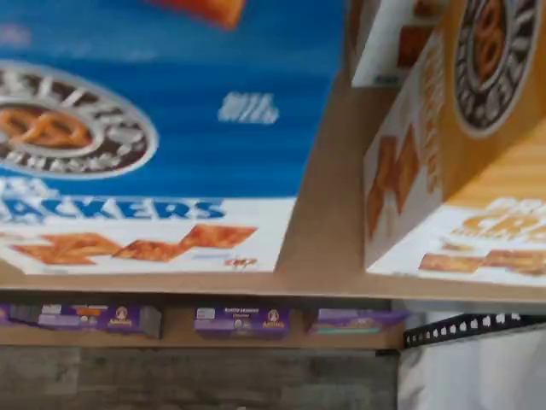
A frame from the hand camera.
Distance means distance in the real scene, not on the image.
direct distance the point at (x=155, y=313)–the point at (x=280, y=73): 0.803 m.
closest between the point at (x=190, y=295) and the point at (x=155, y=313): The point at (x=190, y=295).
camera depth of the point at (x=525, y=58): 0.132 m.
